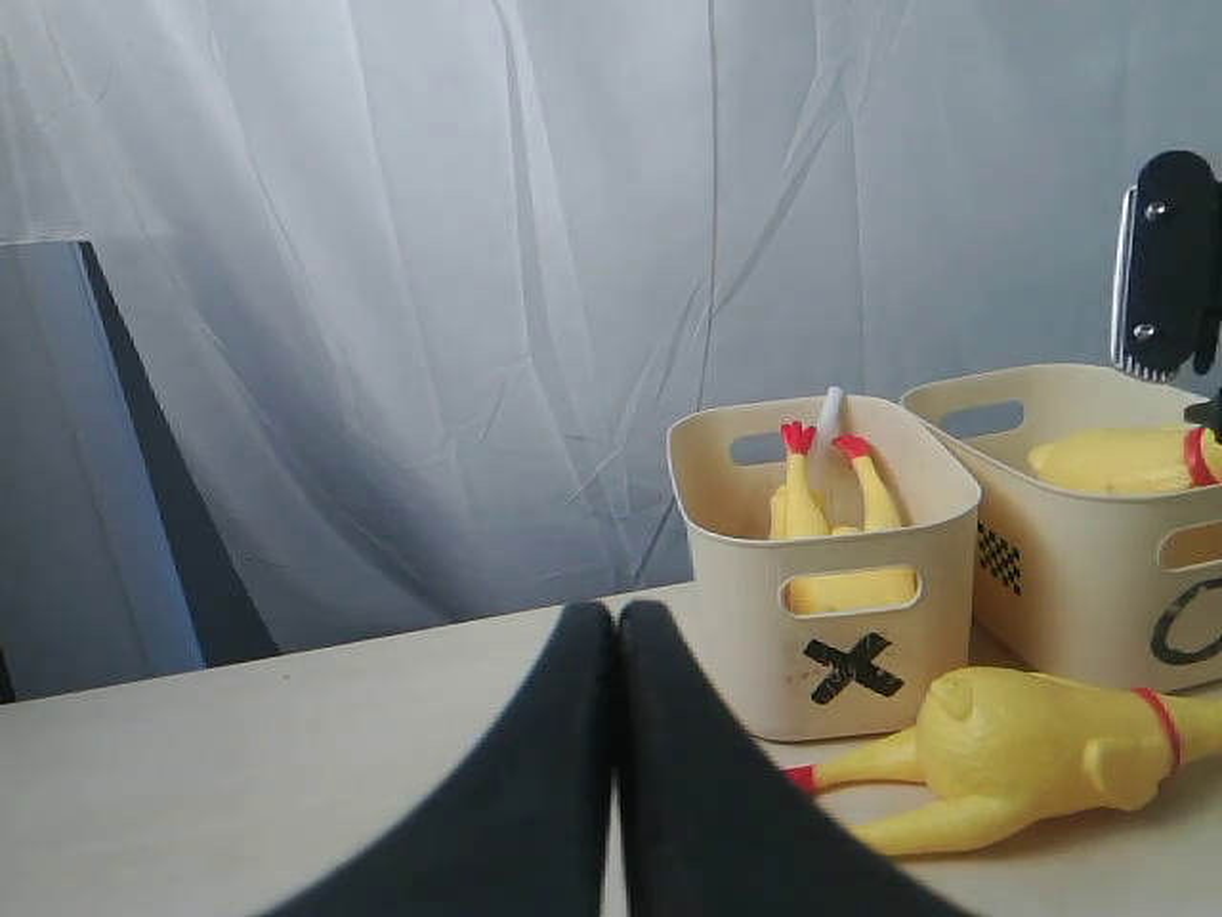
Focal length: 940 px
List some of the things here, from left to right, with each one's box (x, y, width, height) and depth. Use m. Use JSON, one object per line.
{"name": "beige plastic bin", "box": [668, 395, 313, 346], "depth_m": 0.555}
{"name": "yellow rubber chicken", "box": [769, 422, 147, 193], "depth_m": 0.662}
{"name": "yellow rubber chicken", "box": [789, 667, 433, 189], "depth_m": 0.470}
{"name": "beige plastic bin", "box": [901, 363, 321, 329], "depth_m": 0.561}

